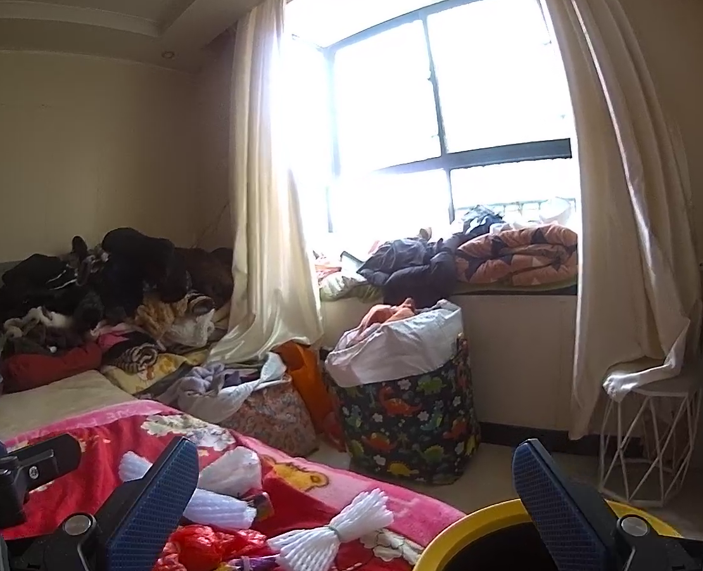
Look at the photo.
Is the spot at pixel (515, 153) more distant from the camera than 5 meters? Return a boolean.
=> False
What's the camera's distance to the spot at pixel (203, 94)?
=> Approximately 2.68 meters.
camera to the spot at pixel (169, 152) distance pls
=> Approximately 2.59 meters.
